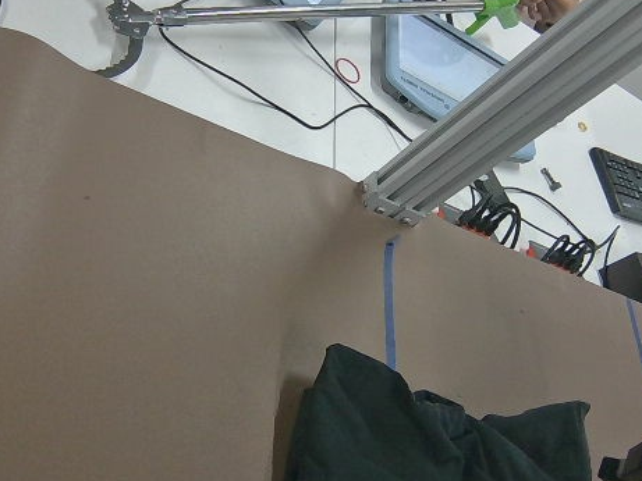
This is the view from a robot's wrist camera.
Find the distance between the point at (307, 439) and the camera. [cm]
47.9 centimetres
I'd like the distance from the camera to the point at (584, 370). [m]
0.719 metres
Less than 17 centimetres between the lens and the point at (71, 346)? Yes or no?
no
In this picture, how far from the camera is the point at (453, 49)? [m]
1.050 metres
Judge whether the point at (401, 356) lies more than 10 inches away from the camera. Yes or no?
yes
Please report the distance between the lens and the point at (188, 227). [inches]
20.1 inches
